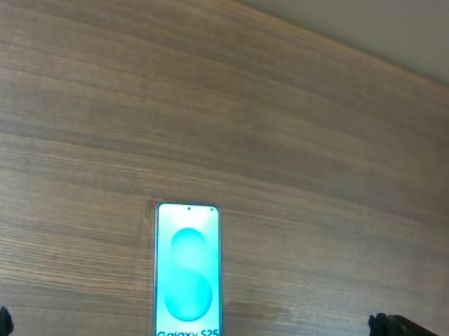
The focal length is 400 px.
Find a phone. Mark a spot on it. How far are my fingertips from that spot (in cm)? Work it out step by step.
Where the fingertips would meet: at (193, 333), depth ≈ 9.5 cm
Phone: at (187, 269), depth ≈ 40.5 cm
Ahead = object depth − fingertip depth = 40.5 − 9.5 = 31.0 cm
Right of the fingertips ≈ -0.9 cm
Down from the fingertips ≈ 4.4 cm
Straight-line distance = √(ahead² + right² + down²) = √(31.0² + (-0.9)² + 4.4²) = 31.3 cm
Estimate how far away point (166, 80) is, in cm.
44.7
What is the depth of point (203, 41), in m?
0.47
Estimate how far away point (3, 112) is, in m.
0.38
